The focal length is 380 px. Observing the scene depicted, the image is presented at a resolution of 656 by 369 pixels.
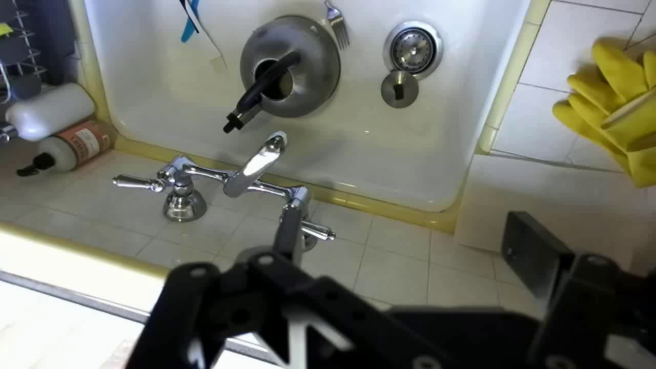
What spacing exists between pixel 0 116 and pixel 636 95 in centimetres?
102.9

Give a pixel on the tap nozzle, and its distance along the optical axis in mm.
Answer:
[255, 165], 495 mm

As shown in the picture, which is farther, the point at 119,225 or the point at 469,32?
the point at 469,32

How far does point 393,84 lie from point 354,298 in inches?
27.77

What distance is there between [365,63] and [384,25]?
3.05 inches

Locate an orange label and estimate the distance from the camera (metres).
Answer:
[85, 143], 0.717 metres

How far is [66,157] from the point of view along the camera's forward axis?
26.96 inches

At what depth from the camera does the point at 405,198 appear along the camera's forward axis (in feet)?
2.350

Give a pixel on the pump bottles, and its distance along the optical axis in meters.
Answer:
(54, 109), 0.670 meters

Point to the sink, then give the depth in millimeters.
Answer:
[389, 164], 779 millimeters

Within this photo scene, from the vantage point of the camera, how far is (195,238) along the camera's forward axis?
2.005 ft

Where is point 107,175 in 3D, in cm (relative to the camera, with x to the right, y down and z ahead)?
(-42.8, -2.1, 72.2)

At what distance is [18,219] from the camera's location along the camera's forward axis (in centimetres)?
59.9

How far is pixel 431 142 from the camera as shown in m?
0.790

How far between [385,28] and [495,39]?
203mm

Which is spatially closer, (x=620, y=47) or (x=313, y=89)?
(x=620, y=47)

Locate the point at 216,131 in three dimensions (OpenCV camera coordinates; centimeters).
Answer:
(-24.9, -11.8, 81.8)

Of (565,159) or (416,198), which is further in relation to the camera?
(416,198)

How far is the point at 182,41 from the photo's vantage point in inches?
32.31

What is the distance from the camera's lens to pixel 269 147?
49.0 centimetres

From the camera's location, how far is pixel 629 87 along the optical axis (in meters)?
0.509
